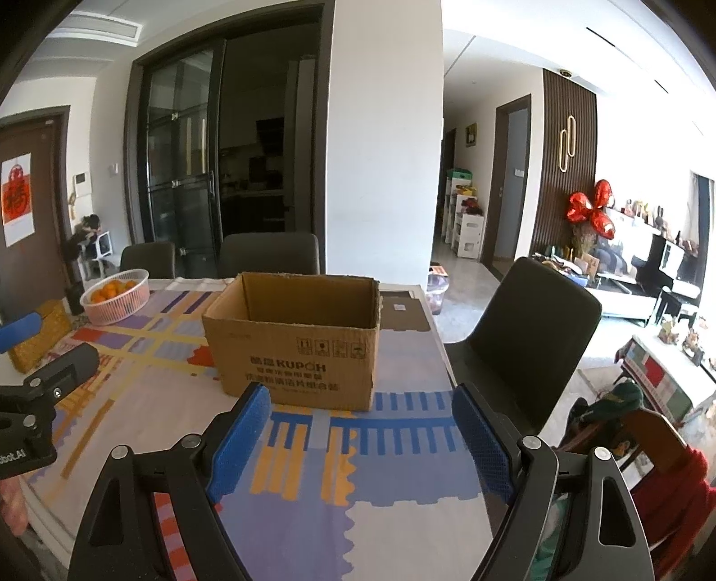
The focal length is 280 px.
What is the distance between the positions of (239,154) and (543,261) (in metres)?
3.767

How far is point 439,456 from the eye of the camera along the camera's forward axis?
30.2 cm

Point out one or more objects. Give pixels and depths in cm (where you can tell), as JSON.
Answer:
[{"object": "yellow case", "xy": [38, 340]}, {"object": "dark chair", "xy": [531, 335], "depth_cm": 62.3}]

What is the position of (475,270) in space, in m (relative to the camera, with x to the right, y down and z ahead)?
(1.430, -0.263, 3.167)

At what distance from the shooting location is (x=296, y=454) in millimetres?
302

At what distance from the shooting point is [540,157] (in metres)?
1.863

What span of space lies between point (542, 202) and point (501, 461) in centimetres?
263.0

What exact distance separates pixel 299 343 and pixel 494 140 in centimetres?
362.9

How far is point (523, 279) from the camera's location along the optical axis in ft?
2.331

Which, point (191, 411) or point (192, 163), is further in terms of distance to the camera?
point (192, 163)

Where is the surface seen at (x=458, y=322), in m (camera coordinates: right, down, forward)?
(0.780, 0.243, 2.045)

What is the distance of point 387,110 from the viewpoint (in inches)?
47.65

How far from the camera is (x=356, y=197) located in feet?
4.654

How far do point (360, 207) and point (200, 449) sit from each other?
1462 mm

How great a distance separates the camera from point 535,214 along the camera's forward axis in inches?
80.99

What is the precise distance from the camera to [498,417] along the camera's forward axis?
8.1cm

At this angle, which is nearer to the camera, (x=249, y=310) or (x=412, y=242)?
(x=249, y=310)

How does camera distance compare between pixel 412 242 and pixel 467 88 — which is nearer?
pixel 412 242
